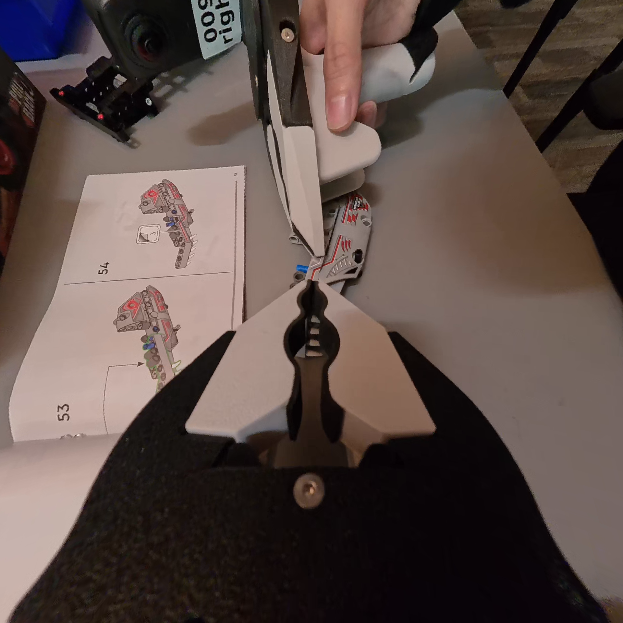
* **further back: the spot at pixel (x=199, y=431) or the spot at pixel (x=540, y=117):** the spot at pixel (x=540, y=117)
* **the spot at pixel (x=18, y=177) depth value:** 20.5 centimeters
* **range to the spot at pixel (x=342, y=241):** 16.8 centimeters
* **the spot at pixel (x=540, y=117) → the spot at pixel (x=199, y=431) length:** 195.1 centimeters
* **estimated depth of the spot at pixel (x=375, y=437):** 6.4 centimeters
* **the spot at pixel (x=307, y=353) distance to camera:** 16.1 centimeters
